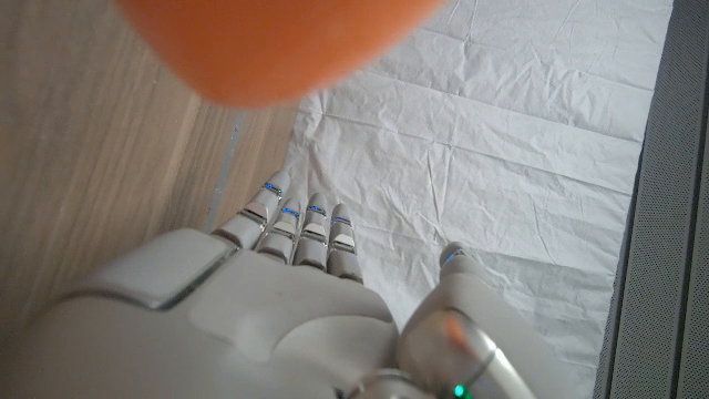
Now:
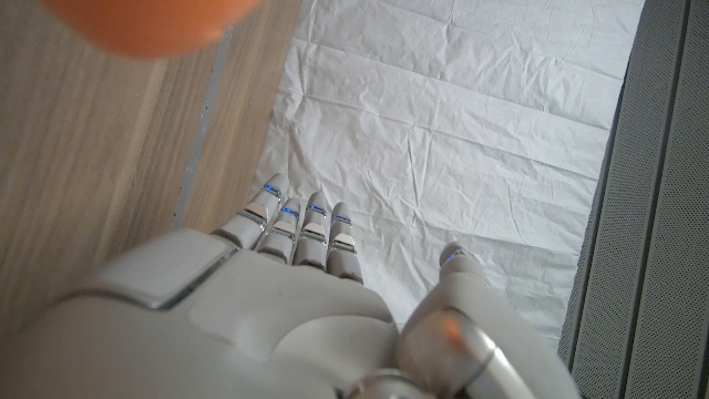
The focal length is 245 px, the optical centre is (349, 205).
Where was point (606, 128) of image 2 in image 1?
[637, 140]
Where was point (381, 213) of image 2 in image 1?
[401, 230]
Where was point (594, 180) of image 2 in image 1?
[627, 195]
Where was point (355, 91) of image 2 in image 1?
[373, 109]
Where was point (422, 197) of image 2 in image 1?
[443, 214]
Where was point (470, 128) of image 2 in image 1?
[491, 143]
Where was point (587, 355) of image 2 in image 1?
[626, 385]
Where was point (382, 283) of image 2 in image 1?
[404, 302]
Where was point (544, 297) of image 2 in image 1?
[578, 321]
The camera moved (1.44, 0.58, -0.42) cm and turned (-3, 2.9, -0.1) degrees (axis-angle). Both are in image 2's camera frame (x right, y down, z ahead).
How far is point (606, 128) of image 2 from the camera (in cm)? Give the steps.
In image 1: (637, 140)
Lens distortion: small
Without the rotation = (637, 140) rotated by (3, -2.9, 0.1) degrees = (613, 131)
Parallax in x = 613 - 606 = 7 px, too small to triangulate
Estimated depth ≈ 63.6 cm
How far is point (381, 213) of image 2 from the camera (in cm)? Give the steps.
In image 1: (401, 230)
Lens distortion: small
Without the rotation = (401, 230) rotated by (3, -2.9, 0.1) degrees = (388, 217)
Parallax in x = 388 - 381 = 7 px, too small to triangulate
Estimated depth ≈ 53.8 cm
